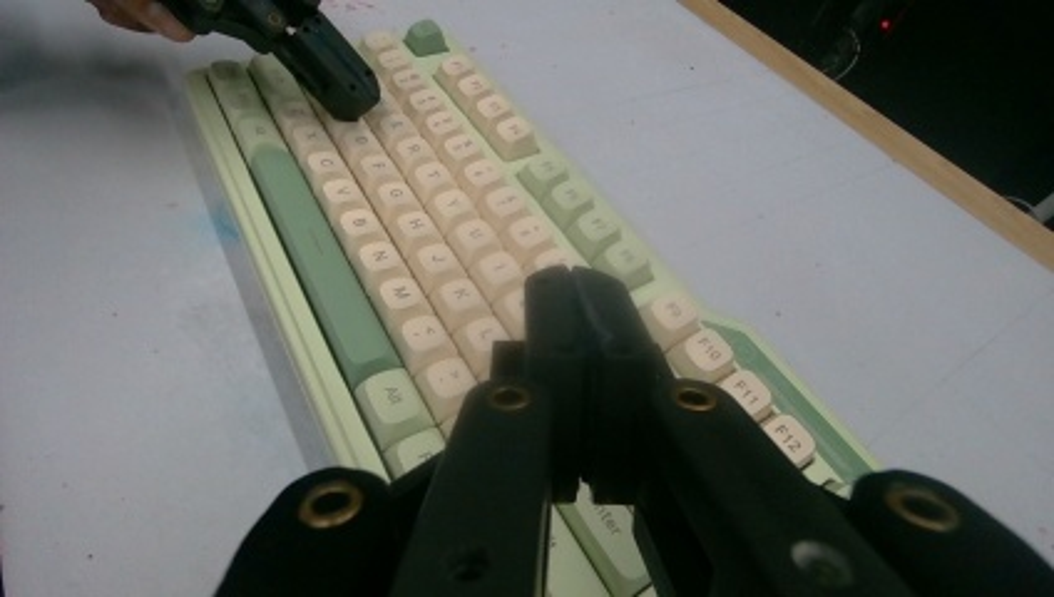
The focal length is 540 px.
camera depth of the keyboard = 22 cm
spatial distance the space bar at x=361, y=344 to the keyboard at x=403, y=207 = 7 cm
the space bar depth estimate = 18 cm
